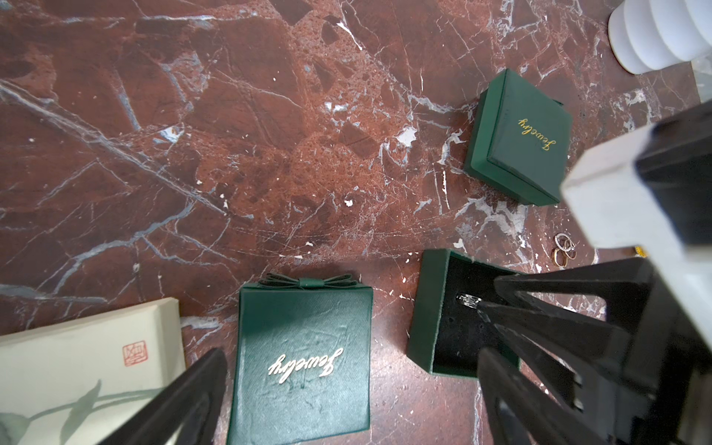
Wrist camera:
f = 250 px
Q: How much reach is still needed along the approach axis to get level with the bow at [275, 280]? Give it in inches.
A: 2.5 inches
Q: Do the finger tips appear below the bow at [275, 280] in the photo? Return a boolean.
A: True
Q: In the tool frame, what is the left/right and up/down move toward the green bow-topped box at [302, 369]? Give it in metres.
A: Left: 0.031 metres, down: 0.054 metres
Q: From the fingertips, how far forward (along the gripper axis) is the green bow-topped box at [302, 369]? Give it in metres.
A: 0.034 metres
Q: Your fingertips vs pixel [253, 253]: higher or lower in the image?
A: Lower
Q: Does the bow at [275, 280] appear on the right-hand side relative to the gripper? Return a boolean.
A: False
